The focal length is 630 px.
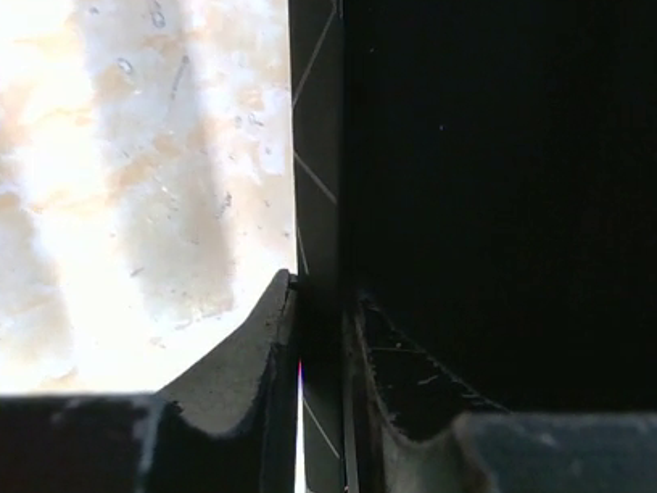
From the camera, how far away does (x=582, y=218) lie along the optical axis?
231mm

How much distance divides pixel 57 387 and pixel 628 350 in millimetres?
216

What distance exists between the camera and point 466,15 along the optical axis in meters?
0.20

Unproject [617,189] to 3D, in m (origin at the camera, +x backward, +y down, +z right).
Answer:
(-0.235, -0.021, 0.108)

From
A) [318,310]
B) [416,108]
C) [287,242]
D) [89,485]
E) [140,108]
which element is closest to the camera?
[89,485]

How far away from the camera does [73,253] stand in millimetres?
234

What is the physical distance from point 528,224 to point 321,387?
12.2 cm

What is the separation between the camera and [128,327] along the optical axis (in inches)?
9.76

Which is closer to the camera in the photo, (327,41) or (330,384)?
(327,41)

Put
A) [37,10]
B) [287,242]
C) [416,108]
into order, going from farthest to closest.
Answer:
[287,242], [37,10], [416,108]

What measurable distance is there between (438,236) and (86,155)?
0.438ft

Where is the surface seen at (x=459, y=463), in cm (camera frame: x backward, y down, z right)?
(-3.8, 1.3, 0.8)

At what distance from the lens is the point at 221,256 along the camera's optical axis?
269 mm

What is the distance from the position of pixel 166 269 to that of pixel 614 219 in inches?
6.89

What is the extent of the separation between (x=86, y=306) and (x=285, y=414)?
0.547 feet

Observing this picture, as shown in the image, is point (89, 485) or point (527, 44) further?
point (527, 44)

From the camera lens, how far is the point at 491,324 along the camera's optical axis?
225 mm

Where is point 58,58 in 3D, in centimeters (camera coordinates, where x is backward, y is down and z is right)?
(-22.5, -6.9, -9.9)

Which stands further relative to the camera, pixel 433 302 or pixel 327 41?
pixel 433 302

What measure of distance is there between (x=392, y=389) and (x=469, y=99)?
0.467 ft

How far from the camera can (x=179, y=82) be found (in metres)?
0.25

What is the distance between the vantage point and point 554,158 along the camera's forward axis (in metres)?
0.22

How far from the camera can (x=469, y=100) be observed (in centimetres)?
20.4
